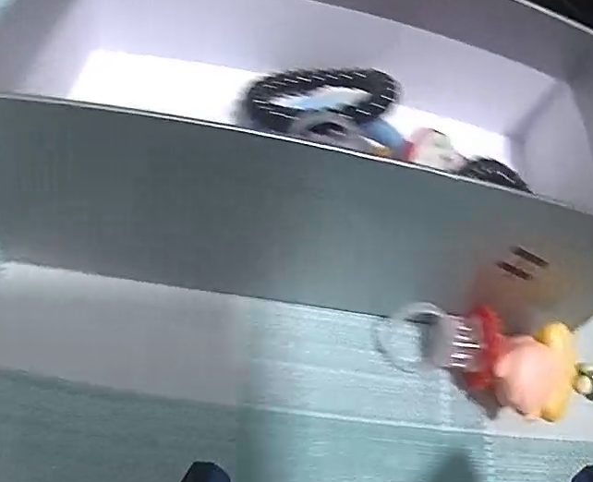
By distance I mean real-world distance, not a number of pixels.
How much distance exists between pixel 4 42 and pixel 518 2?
15.8 cm

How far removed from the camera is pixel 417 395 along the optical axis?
0.500 ft

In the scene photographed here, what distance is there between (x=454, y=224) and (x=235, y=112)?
10.0 centimetres

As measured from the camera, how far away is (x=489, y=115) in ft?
0.708

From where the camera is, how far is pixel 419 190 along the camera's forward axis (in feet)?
0.387

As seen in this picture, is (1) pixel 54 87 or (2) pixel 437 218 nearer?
(2) pixel 437 218

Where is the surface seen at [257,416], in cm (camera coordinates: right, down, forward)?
(-1.1, 4.4, 14.0)

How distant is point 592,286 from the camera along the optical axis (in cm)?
14.3

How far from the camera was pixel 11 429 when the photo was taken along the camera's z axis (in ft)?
0.408

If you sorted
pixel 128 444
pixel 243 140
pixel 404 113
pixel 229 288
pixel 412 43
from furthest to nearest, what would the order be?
pixel 404 113, pixel 412 43, pixel 229 288, pixel 128 444, pixel 243 140

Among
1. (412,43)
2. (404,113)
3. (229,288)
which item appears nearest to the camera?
(229,288)

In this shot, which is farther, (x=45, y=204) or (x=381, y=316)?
(x=381, y=316)

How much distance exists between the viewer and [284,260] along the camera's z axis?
0.143 metres

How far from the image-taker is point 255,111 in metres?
0.180

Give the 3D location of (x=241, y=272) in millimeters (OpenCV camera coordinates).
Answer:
(-14, 8, 149)

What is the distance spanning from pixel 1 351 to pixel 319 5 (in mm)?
145

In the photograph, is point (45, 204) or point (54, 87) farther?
point (54, 87)

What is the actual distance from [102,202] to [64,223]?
1.5cm

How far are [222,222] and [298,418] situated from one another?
5.4 cm

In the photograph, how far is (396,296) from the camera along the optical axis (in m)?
0.155

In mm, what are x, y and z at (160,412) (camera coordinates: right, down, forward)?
(-35, 41, 136)

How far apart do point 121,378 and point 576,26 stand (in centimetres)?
18.6

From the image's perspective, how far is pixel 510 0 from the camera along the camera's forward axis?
174 millimetres
